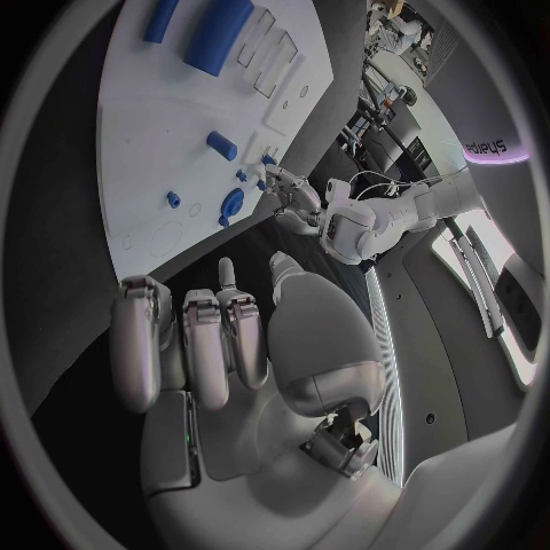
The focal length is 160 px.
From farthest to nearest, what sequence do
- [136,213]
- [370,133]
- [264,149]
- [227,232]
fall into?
1. [370,133]
2. [227,232]
3. [264,149]
4. [136,213]

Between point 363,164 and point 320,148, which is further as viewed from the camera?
point 363,164

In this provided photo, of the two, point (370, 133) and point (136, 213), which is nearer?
point (136, 213)

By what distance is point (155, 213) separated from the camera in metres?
0.147

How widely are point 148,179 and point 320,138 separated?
0.576m

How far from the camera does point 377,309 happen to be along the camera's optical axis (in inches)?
77.61

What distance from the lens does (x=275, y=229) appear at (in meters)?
1.193

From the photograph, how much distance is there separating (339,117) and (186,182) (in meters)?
0.616

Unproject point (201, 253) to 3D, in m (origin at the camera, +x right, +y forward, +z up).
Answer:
(-0.178, 0.370, 0.042)

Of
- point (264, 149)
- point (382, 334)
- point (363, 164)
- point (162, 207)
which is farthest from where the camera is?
point (363, 164)

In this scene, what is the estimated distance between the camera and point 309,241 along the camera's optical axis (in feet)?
5.245

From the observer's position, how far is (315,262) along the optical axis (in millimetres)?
1473

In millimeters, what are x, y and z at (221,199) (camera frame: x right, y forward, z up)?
(-95, 279, 116)

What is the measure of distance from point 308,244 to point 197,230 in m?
1.385

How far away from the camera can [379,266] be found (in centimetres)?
249.5

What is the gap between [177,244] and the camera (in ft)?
0.807

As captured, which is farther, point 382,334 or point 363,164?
point 363,164

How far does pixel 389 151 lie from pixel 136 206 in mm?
1779

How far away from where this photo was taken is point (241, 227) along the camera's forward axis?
0.495 m

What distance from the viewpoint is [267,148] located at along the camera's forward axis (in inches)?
10.44

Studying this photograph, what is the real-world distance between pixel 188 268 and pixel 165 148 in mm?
274

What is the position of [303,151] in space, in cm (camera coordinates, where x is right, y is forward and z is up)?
(10.9, 45.1, 33.0)

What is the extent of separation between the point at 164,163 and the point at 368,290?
306.4cm
